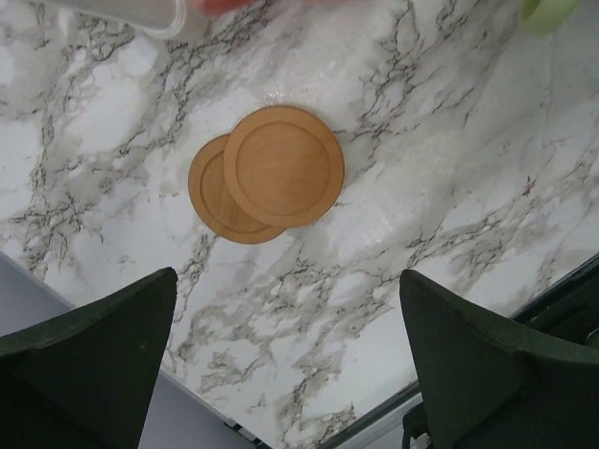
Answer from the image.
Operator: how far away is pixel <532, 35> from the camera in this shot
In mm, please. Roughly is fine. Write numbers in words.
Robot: two hundred thirty-two millimetres
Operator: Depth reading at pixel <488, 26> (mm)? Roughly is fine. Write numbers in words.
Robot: two hundred thirty-four millimetres
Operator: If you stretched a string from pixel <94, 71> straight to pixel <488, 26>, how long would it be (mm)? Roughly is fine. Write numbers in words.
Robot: two hundred eighty millimetres
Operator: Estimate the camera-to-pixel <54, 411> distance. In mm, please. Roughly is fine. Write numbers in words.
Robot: seventy-seven millimetres
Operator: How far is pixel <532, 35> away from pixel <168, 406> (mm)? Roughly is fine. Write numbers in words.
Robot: four hundred seventy-six millimetres
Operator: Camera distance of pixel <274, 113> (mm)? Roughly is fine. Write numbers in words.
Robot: two hundred sixty-five millimetres
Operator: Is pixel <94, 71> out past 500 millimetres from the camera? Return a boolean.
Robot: false
